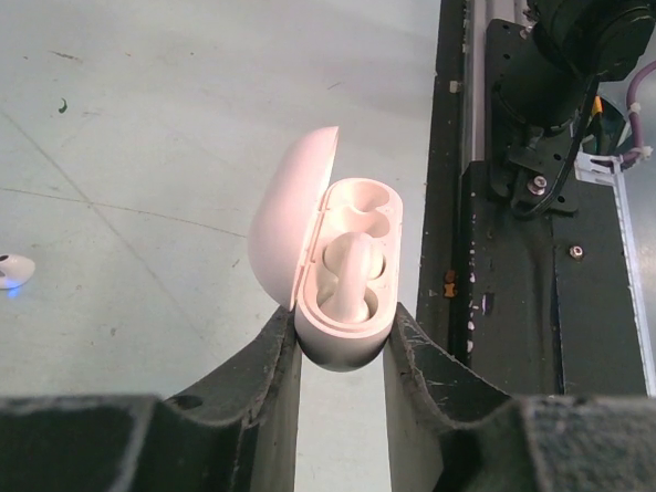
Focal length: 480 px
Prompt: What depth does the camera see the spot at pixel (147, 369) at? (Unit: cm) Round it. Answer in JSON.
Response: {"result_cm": 26}

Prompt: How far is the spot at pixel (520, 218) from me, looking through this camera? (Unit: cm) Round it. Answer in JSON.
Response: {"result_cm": 33}

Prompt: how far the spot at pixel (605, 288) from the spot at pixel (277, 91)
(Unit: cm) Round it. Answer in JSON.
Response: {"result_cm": 28}

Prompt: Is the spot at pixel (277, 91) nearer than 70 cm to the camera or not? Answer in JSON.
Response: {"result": true}

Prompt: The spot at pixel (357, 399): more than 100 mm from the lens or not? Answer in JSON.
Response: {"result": true}

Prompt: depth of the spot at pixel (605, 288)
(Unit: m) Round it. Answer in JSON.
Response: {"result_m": 0.32}

